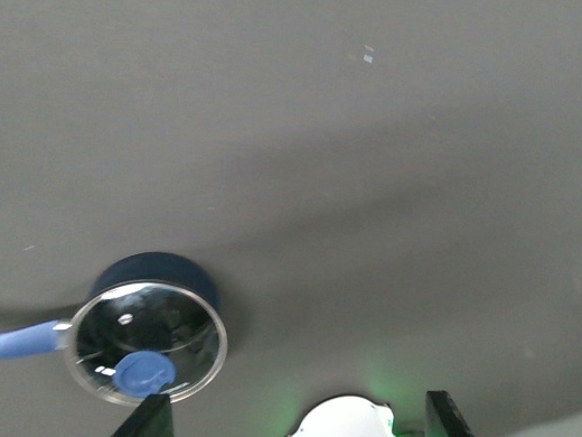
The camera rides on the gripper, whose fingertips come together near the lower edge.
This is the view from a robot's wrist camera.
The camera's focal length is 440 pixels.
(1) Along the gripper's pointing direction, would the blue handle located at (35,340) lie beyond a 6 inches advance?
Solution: Yes
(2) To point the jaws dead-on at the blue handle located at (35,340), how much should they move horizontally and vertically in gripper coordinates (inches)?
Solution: Left 12.2 inches, down 2.2 inches
